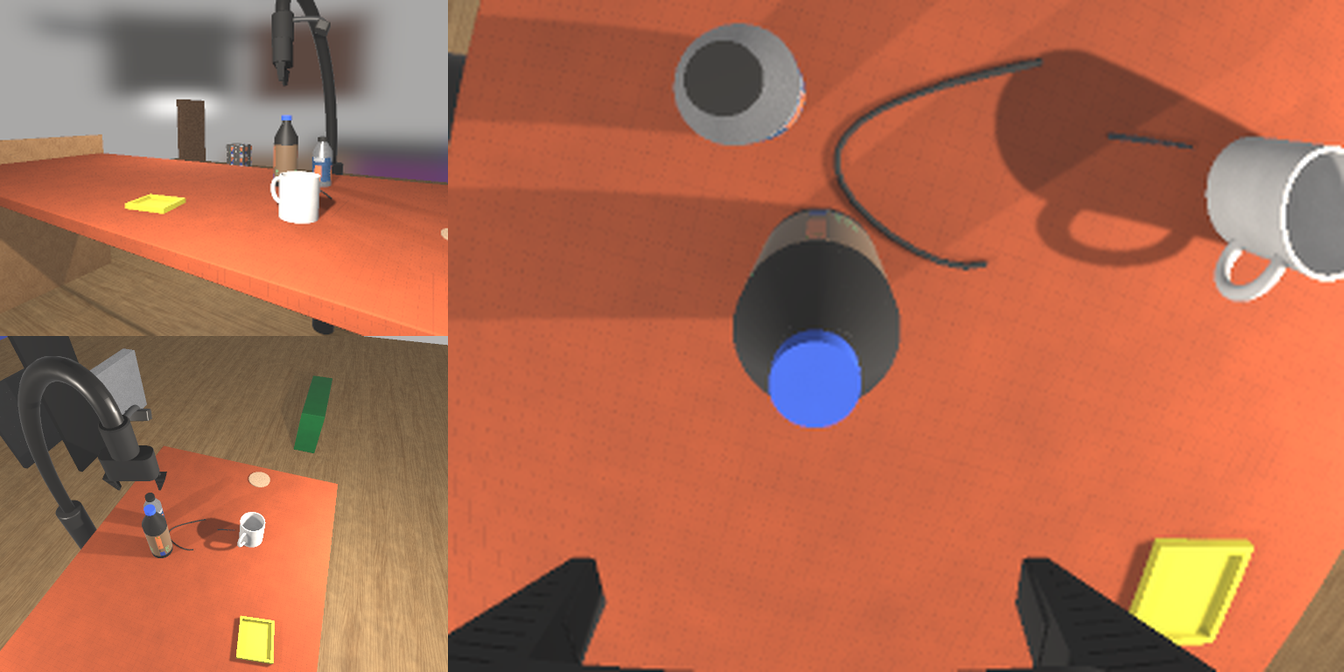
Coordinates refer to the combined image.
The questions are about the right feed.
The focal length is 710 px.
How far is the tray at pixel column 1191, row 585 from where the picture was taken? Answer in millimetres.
522 mm
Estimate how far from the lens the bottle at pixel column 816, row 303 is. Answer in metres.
0.253 m
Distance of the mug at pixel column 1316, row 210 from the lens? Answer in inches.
16.2 in
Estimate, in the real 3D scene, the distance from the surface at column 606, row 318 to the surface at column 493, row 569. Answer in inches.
9.2 in
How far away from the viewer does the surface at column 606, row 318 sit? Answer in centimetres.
41.7 cm
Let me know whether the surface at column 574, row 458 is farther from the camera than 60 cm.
no
